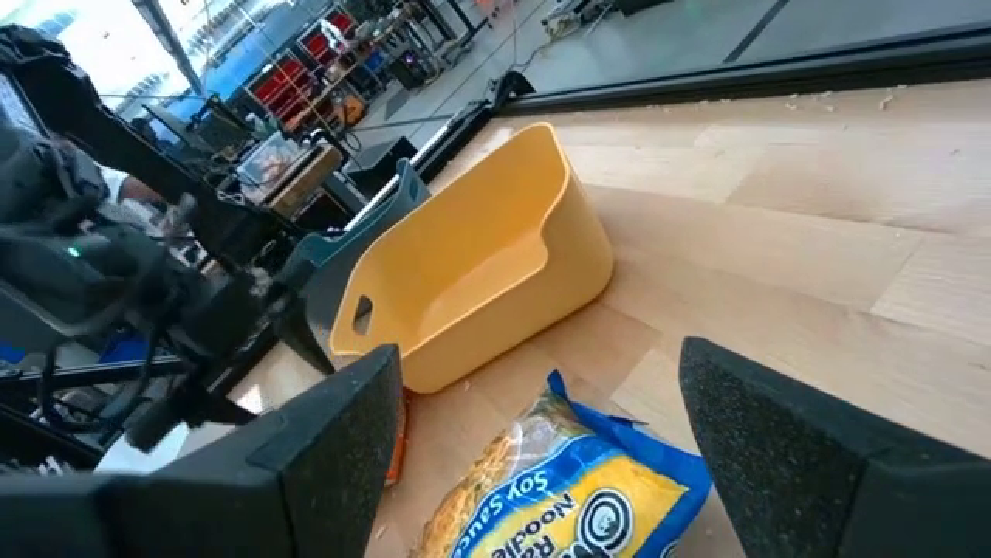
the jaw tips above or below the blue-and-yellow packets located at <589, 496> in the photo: Above.
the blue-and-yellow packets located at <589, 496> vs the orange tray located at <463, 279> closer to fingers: The blue-and-yellow packets.
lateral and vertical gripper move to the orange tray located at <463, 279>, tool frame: Left: 3.6 cm and down: 10.7 cm.
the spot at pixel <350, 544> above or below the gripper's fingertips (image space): Below.
